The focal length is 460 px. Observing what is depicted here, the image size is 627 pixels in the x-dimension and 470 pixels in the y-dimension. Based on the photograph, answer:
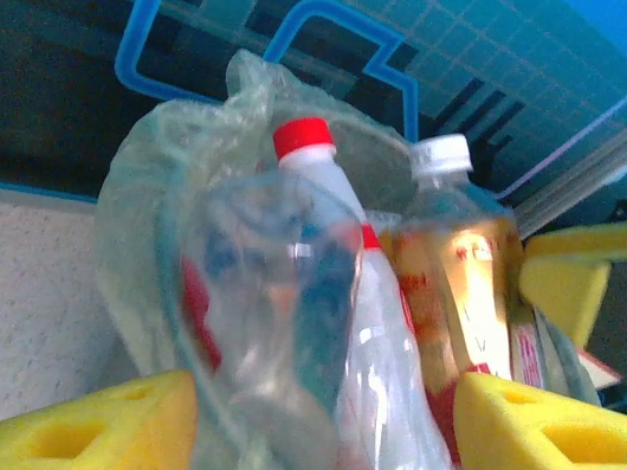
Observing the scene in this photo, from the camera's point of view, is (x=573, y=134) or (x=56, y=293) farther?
(x=573, y=134)

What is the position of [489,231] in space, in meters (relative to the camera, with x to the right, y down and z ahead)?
(0.085, -0.002, 0.221)

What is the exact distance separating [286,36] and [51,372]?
0.351 metres

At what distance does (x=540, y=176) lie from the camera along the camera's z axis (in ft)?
2.339

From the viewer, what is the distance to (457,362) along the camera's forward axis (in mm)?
216

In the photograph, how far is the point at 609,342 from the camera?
0.555 ft

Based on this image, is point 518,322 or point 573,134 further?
point 573,134

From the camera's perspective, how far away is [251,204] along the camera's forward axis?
158 mm

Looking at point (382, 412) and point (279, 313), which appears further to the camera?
point (382, 412)

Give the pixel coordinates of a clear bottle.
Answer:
[271, 300]

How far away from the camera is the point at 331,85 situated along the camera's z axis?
1.549 feet

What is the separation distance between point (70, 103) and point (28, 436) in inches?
16.34

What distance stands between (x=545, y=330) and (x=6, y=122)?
45.7 centimetres

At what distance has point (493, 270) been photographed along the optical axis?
0.714ft

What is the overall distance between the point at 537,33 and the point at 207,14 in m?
0.344

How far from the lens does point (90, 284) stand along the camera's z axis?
0.440 m

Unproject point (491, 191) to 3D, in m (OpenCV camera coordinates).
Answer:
(0.279, -0.069, 0.716)

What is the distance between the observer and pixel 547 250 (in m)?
0.240
